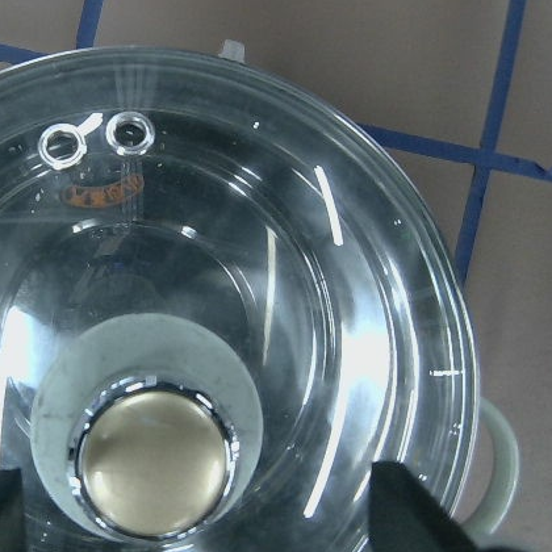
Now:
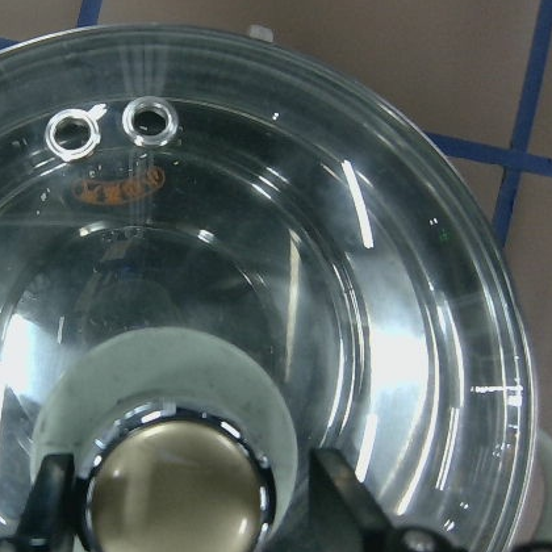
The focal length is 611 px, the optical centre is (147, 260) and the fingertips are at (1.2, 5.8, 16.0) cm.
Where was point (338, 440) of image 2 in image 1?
[312, 416]
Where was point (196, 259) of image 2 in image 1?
[180, 253]
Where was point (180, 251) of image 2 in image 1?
[165, 246]
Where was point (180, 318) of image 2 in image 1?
[165, 307]
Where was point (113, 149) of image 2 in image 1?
[102, 153]
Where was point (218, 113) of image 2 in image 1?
[195, 121]
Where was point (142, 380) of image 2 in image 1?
[126, 359]
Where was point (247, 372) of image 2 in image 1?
[218, 352]
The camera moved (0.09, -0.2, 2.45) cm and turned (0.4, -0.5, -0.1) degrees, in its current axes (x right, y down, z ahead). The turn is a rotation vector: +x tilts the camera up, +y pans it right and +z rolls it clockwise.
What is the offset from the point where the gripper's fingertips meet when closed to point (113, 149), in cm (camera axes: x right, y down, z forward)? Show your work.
Match in image 1: (102, 153)
Lens distortion: small
Without the rotation = (102, 153) rotated by (-0.4, 0.5, 0.1) degrees = (108, 157)
Disparity in y = 157 - 149 = 8 px, too small to triangulate
Estimated depth ~ 19.6 cm
Right of the camera = (x - centre x) * depth / focal length = (113 - 147) * 19.6 / 611 = -1.1 cm
Down from the camera = (y - centre y) * depth / focal length = (149 - 260) * 19.6 / 611 = -3.6 cm
Offset = (right, down, depth) - fingertips = (-1.1, -3.6, 19.6) - (1.2, 5.8, 16.0) = (-2.3, -9.4, 3.6) cm
Between the fingers? no
